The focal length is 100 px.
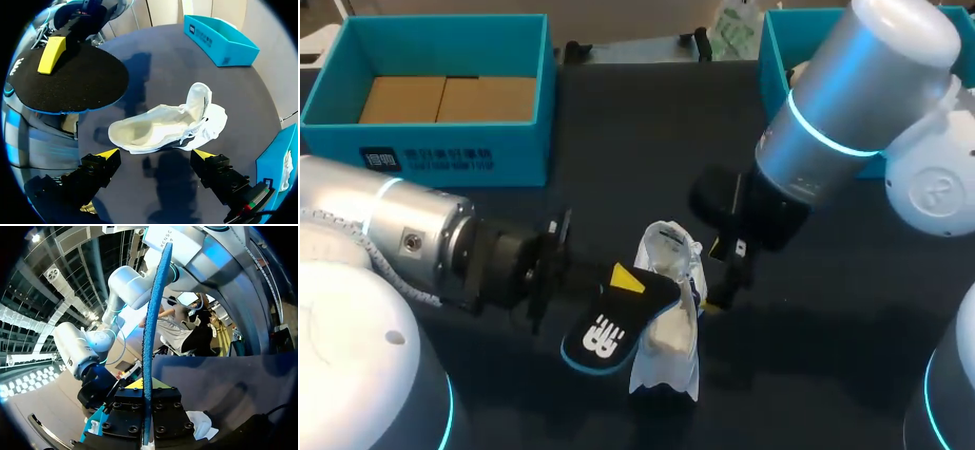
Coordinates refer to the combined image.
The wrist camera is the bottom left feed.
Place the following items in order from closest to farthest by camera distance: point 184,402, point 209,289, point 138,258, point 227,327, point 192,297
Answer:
point 184,402 < point 209,289 < point 227,327 < point 192,297 < point 138,258

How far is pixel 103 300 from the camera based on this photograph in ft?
18.296

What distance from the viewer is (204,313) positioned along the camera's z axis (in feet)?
6.360

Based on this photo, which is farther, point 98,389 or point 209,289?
point 209,289

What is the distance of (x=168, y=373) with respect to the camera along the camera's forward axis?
607mm

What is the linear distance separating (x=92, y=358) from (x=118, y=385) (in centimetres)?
9.4

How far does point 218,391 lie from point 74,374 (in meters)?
0.425

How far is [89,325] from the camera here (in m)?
5.974

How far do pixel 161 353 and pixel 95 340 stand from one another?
1588mm

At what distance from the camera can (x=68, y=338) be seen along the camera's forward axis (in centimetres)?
20.9

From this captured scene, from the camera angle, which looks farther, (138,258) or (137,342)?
(138,258)

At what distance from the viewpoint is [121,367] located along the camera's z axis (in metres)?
1.814

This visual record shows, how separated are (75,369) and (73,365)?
0.014m

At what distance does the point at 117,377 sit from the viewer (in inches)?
71.47

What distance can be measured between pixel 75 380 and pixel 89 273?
14.898 feet

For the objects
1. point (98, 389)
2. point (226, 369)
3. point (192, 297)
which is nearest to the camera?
point (98, 389)

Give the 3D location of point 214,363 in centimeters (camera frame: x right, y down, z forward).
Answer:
(28.2, 9.9, 34.3)

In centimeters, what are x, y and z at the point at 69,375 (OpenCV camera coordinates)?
(-207.2, 93.7, 183.5)

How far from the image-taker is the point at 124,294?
0.326m

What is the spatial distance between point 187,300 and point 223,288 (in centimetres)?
211.2

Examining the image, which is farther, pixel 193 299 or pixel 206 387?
pixel 193 299

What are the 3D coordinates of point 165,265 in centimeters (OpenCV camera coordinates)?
(1.3, -5.9, 6.1)

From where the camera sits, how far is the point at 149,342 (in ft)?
0.239
